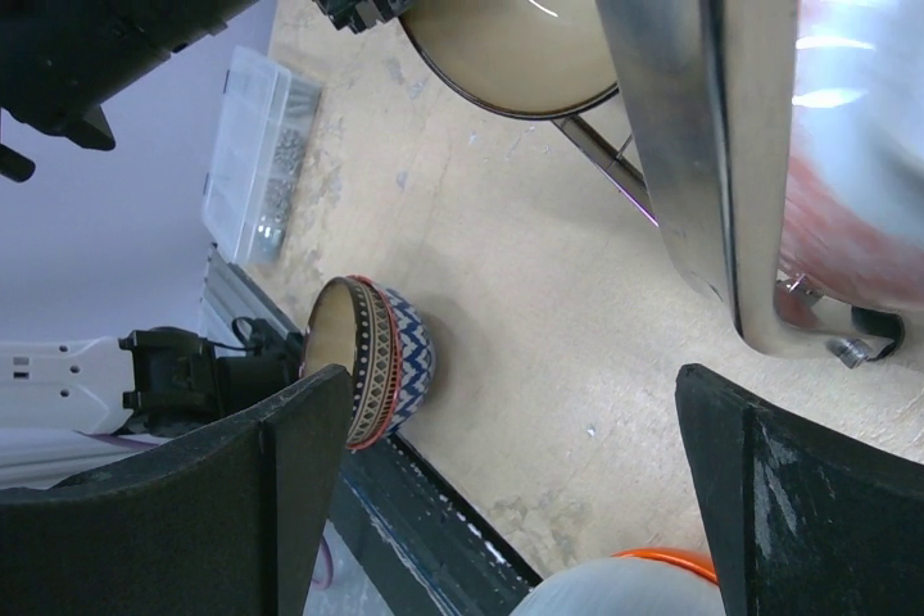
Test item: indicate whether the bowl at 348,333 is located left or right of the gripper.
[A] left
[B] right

[A]

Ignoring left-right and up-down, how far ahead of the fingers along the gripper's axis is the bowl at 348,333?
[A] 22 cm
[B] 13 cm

[B]

